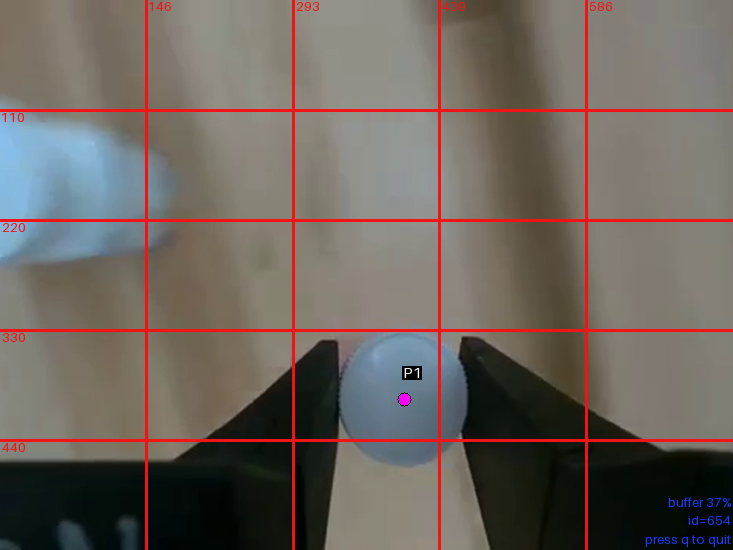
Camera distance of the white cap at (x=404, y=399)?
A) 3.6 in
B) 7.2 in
A

